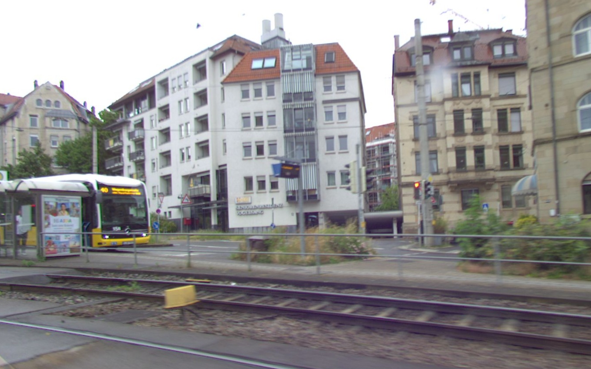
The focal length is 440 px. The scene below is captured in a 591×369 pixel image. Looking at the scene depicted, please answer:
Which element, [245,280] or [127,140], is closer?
[245,280]

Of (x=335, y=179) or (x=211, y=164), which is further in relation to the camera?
(x=211, y=164)

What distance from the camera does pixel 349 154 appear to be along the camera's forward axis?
4056 centimetres

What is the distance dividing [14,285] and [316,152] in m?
35.8

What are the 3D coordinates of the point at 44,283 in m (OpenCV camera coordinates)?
(-6.47, 2.51, 11.82)

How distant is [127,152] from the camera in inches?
2483

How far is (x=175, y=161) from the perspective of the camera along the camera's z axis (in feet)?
174

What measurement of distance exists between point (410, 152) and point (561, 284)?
31278 millimetres

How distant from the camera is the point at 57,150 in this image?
245 feet

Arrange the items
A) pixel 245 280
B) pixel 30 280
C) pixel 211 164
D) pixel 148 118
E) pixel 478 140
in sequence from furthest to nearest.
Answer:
1. pixel 148 118
2. pixel 211 164
3. pixel 478 140
4. pixel 30 280
5. pixel 245 280

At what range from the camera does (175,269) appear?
12331mm

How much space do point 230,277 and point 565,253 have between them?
774 centimetres

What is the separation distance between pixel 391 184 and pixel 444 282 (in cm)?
6777

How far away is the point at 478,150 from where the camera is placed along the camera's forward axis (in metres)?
37.4

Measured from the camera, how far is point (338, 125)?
41.0 metres

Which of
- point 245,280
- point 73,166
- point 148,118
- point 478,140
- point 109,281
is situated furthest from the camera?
point 73,166

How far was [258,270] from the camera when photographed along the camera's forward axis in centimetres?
1177

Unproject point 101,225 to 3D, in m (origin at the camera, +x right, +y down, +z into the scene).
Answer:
(-7.78, 1.62, 18.34)

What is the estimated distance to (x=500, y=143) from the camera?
124 ft

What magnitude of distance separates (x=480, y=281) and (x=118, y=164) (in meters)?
61.3

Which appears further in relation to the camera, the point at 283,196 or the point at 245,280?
the point at 283,196

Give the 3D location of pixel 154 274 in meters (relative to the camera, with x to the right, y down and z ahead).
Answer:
(-3.67, 2.31, 11.68)

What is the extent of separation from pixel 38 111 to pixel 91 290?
75.1m
